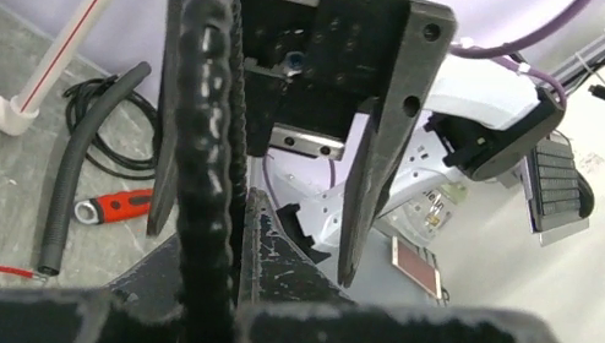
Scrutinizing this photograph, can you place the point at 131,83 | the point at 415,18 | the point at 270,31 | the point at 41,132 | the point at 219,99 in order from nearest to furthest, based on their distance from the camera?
the point at 219,99 < the point at 415,18 < the point at 270,31 < the point at 41,132 < the point at 131,83

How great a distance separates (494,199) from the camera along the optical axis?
1.405 m

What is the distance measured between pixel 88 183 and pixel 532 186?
64.8cm

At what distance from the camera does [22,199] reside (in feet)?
1.883

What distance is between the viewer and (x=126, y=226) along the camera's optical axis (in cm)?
66.1

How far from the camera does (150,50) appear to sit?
2.693 ft

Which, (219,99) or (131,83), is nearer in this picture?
(219,99)

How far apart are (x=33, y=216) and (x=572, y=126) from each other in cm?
112.2

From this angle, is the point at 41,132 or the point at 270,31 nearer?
the point at 270,31

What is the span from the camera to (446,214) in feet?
3.906

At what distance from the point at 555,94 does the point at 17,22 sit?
2.289ft

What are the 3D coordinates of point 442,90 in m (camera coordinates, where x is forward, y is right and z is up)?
(0.476, 0.124, 0.073)

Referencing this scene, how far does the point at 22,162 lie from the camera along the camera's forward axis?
60.0cm

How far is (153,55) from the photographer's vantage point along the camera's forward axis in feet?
2.715

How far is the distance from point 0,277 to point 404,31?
1.558ft

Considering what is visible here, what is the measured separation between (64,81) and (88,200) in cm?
20.5

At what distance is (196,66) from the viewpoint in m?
0.069

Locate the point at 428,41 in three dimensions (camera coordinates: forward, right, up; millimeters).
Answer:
(229, 54, 56)

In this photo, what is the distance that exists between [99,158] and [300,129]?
489 mm

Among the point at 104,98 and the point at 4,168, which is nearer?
the point at 4,168

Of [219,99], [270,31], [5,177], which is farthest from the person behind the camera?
[5,177]

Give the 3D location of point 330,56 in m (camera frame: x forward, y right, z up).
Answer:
(0.250, 0.013, 0.055)

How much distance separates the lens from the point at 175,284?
0.080m
